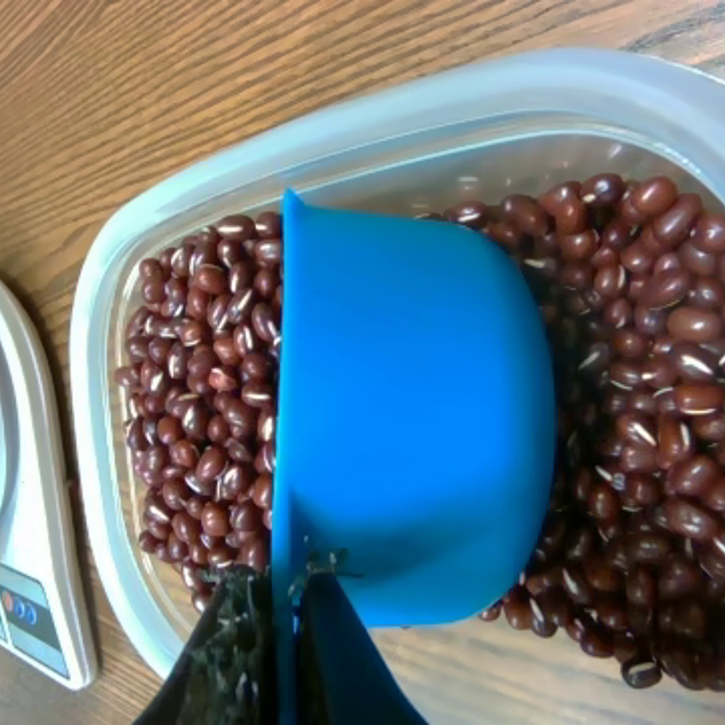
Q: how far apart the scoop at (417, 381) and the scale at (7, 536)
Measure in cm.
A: 30.9 cm.
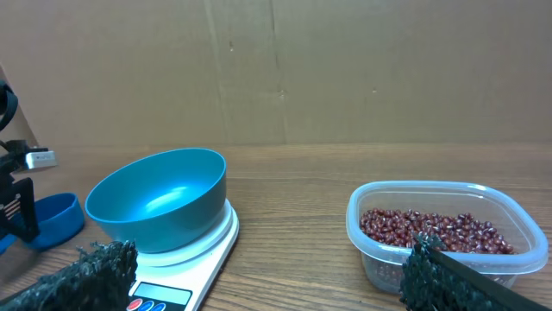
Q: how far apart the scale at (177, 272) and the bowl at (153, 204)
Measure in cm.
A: 12.8 cm.
